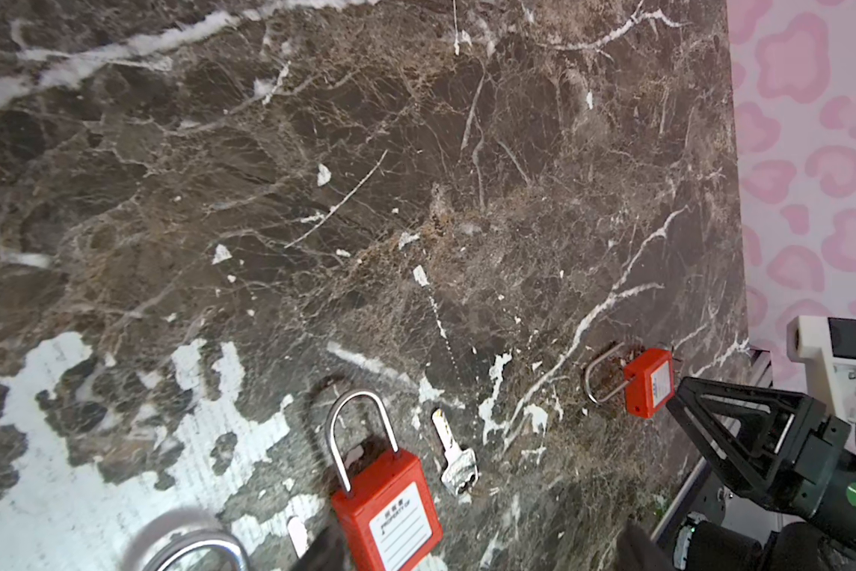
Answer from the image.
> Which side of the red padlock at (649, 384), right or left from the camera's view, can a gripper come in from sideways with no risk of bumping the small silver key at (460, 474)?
Right
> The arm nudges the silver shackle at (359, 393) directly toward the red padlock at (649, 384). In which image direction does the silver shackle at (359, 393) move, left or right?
Right
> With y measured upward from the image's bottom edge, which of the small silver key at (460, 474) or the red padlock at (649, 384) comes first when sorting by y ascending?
The small silver key
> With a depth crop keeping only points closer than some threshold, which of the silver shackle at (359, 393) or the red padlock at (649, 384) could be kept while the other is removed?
The silver shackle
